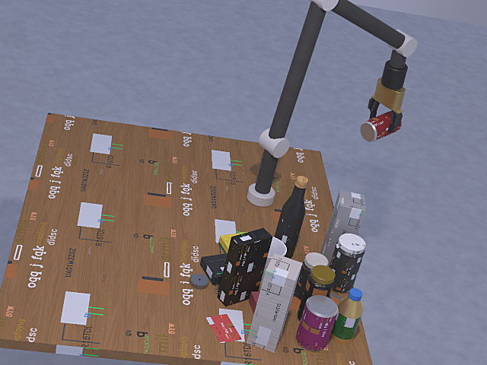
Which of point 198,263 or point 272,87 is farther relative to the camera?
point 272,87

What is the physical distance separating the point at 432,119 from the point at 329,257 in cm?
309.5

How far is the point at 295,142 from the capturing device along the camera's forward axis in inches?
180.62

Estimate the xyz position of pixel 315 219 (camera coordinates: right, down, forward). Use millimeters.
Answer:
(201, 103, 2435)

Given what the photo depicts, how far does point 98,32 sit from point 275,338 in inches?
143.73

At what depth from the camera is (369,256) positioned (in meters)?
3.864

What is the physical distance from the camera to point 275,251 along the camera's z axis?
2.156 meters

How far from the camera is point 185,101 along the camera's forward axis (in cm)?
472.6

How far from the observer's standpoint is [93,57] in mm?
4947

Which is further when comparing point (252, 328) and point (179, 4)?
point (179, 4)

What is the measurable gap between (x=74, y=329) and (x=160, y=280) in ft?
0.881

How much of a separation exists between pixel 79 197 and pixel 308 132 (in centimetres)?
254.6

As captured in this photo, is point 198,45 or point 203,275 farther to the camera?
point 198,45

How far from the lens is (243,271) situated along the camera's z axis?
2.015 m

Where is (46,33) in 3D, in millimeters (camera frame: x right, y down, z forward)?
(-1145, -866, 5081)

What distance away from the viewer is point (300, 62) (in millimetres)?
2223

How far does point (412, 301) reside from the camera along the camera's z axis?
365.6cm
